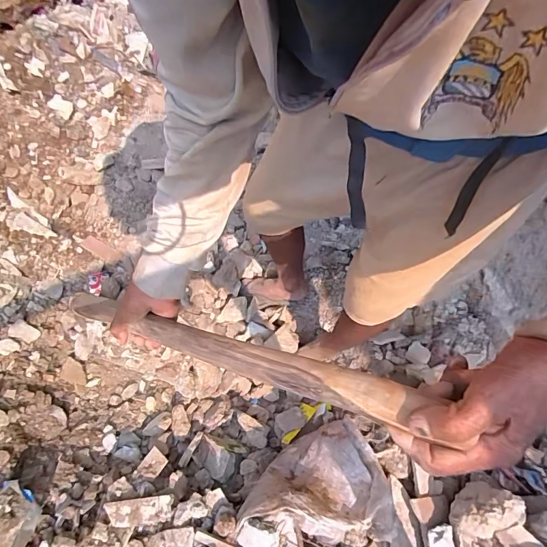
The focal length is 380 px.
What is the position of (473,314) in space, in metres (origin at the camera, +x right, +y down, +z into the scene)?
(0.538, 0.122, 1.109)

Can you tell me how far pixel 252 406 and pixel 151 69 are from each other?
53.87 inches

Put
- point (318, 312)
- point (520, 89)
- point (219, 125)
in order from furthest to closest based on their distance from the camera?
point (318, 312)
point (219, 125)
point (520, 89)

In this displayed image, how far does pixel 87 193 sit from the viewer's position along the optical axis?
1239 millimetres

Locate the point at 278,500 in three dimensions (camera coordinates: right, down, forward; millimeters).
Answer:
(9, 419, 657)

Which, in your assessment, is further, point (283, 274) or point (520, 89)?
point (283, 274)

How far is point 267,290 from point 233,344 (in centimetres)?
80.4

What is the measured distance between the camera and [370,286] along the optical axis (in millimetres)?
705

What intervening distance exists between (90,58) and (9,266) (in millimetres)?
844

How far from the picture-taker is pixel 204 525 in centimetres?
69.1

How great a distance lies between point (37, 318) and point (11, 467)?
44.9cm

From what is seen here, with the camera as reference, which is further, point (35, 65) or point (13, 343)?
point (35, 65)

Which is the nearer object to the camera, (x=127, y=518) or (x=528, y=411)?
(x=528, y=411)

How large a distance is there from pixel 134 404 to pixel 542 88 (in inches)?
41.82

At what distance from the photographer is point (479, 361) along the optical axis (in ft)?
3.528

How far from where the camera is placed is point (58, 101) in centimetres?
133.3

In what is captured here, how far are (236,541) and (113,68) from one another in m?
1.568

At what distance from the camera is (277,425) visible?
0.937 metres

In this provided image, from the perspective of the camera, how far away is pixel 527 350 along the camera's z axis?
0.913 feet

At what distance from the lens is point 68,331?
1070mm

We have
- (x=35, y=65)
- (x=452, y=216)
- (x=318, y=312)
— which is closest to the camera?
(x=452, y=216)

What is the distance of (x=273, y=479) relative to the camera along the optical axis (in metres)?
0.740

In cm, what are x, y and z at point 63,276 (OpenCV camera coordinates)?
(-67.8, 1.3, 115.5)
